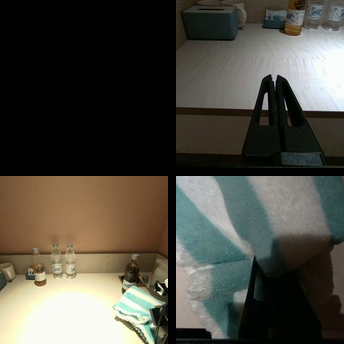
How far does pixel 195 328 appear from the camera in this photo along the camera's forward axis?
0.191 metres

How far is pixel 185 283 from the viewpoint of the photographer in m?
0.192

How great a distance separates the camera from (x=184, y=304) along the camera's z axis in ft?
0.628

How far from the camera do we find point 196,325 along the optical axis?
0.191 metres

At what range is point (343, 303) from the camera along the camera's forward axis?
175 millimetres

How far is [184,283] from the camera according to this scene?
19.2 cm

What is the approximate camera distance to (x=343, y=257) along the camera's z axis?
17.2 centimetres
